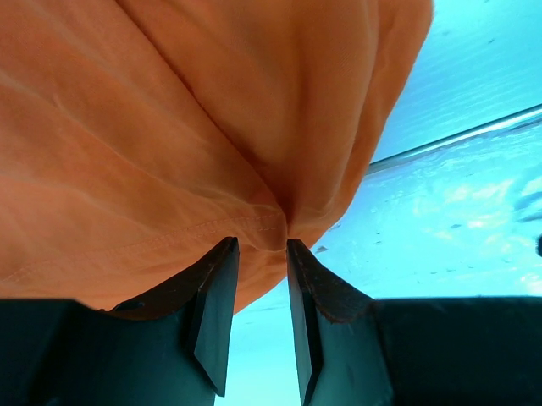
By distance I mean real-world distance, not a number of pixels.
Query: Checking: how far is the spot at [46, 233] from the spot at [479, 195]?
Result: About 0.232 m.
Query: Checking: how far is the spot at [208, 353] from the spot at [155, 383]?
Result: About 0.035 m.
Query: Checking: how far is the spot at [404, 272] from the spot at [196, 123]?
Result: About 0.150 m.
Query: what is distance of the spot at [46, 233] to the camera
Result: About 0.188 m.
